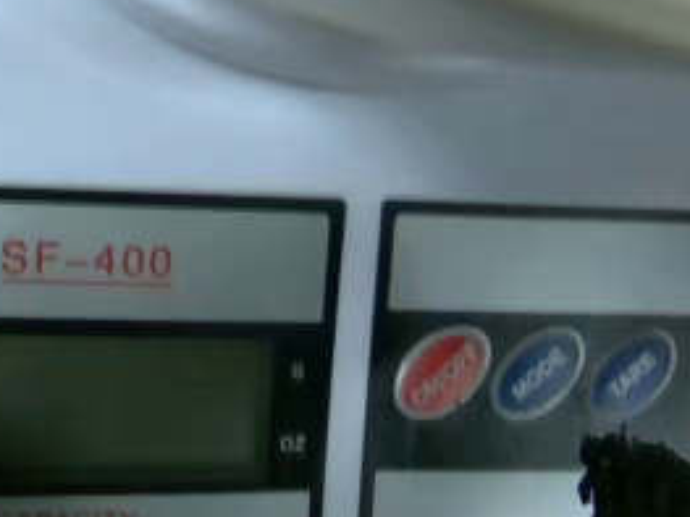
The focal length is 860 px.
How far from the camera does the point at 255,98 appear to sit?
111 millimetres

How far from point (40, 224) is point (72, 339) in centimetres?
1.6

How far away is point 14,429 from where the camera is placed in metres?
0.110

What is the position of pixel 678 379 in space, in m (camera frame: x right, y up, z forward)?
(0.048, -0.017, 0.135)

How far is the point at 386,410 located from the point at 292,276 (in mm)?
24

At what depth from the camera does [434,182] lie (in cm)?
12.0

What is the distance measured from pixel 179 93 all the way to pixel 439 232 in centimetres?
4.0

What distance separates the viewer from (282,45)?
107 mm

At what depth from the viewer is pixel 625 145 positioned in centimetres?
12.7

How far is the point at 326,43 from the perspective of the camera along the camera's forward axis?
0.109 m

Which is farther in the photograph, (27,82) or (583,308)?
(583,308)

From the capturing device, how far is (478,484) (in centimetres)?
13.0

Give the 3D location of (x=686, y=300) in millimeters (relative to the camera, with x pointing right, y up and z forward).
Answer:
(49, -6, 133)

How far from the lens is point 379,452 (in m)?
0.125

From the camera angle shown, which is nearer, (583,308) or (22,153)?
(22,153)

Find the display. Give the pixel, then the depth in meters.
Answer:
(80, 402), 0.111 meters

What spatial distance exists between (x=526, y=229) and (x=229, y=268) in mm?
42
